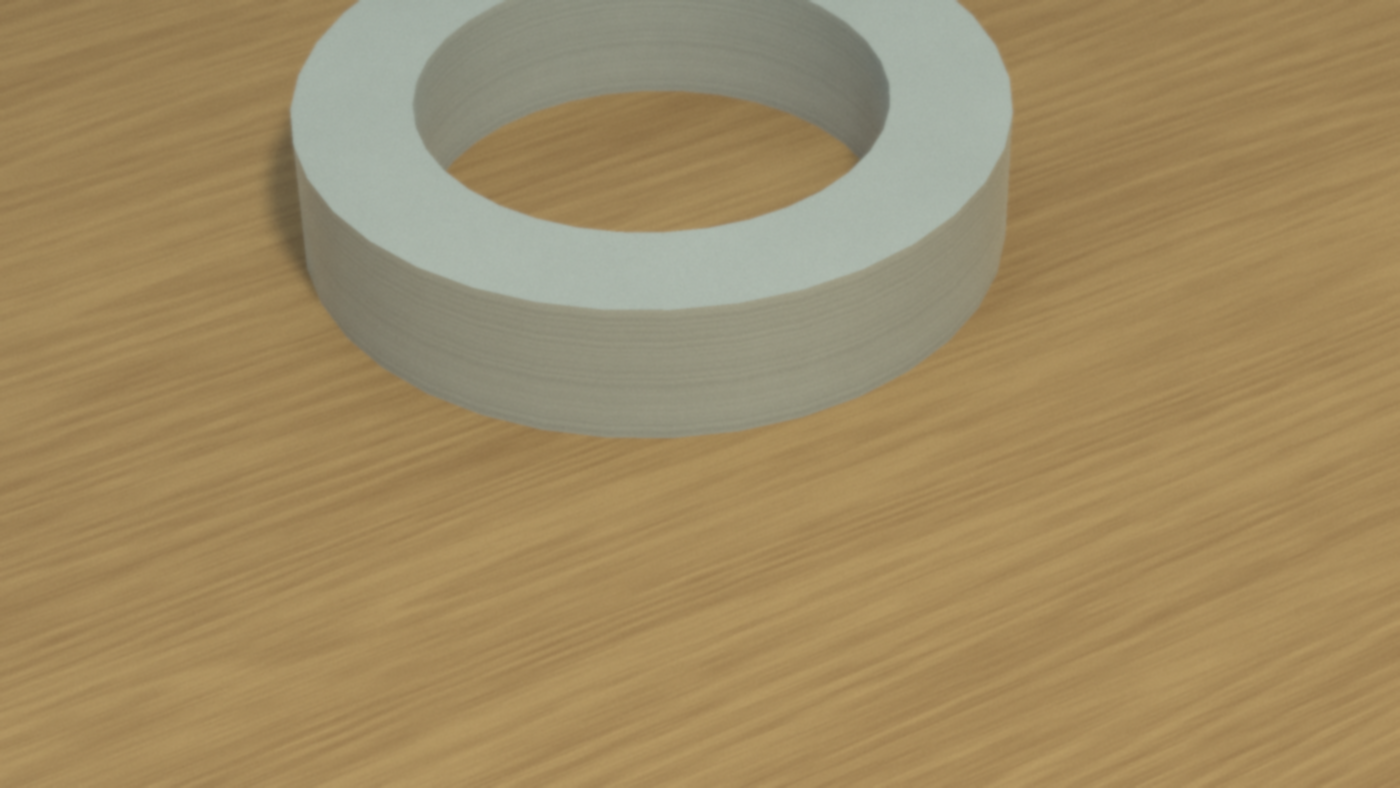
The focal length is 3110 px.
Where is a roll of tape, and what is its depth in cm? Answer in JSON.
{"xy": [652, 297], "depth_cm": 45.2}
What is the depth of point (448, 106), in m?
0.52
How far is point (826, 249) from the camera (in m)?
0.46
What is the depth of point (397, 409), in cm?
47.1
